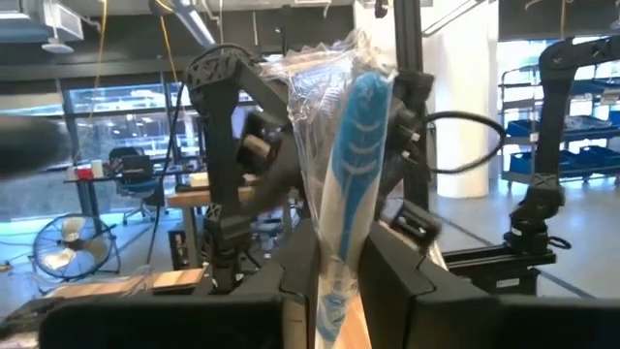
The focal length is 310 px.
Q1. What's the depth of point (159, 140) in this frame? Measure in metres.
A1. About 4.17 m.

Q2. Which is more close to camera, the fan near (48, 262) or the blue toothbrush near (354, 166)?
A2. The blue toothbrush.

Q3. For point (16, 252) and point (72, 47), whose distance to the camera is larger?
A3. Point (72, 47).

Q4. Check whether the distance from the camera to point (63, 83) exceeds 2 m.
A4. Yes.

